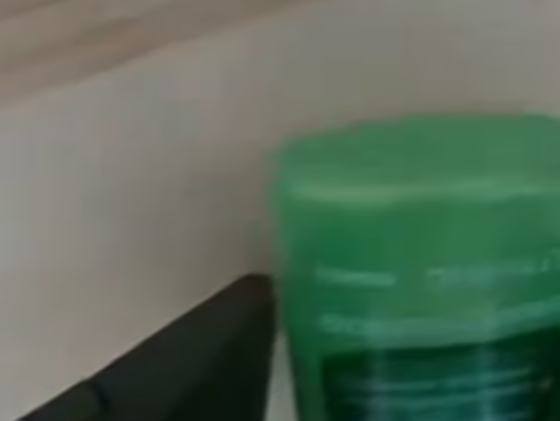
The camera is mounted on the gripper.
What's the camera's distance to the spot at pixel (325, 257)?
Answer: About 3.4 in from the camera.
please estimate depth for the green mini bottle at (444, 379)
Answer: The green mini bottle at (444, 379) sits about 3.3 in away.
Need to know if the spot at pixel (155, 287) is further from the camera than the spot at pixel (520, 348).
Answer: yes
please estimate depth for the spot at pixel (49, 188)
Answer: That's 3.9 in.
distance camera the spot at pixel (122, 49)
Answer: 3.7 in from the camera.
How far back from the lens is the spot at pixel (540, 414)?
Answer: 3.4 in from the camera.
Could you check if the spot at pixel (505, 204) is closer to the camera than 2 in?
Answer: no
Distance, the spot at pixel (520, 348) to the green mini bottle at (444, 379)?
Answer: About 0.3 in.
